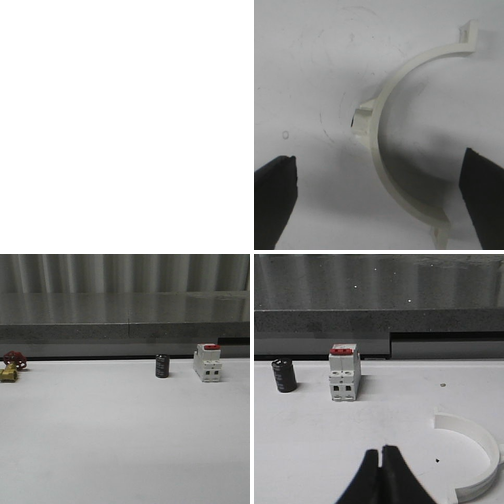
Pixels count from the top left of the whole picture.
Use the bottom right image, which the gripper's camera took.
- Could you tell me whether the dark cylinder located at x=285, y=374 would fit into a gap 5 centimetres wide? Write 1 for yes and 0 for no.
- 1
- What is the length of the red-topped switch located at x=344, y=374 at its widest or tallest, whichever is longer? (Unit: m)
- 0.083 metres
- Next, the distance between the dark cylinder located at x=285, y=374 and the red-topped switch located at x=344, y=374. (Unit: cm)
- 9.7 centimetres
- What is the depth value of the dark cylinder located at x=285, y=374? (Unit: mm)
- 482 millimetres
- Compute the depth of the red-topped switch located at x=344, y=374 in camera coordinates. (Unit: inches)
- 17.8 inches
